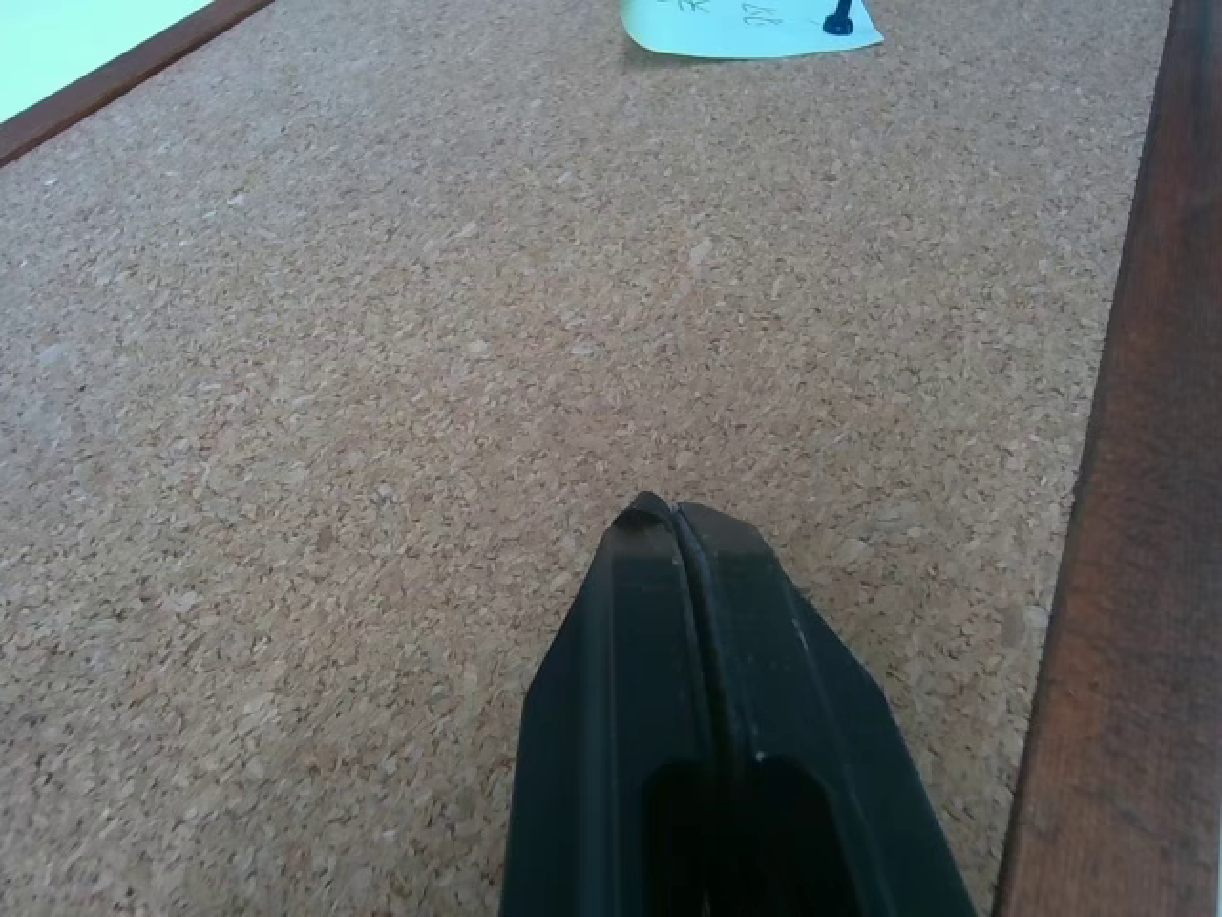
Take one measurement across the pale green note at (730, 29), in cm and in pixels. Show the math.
Actual span ≈ 6.6 cm
Endpoints: (627, 29), (875, 29)
Apparent span = 875 - 627 = 248 px
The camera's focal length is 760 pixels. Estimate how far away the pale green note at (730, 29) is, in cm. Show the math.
Distance from the camera = focal length * actual span / apparent span = 760 * 6.6 / 248 = 20.2 cm
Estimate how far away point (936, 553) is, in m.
0.103
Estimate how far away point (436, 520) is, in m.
0.115
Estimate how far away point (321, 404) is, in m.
0.132
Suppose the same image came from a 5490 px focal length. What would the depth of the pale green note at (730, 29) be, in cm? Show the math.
Distance from the camera = focal length * actual span / apparent span = 5490 * 6.6 / 248 = 146.1 cm
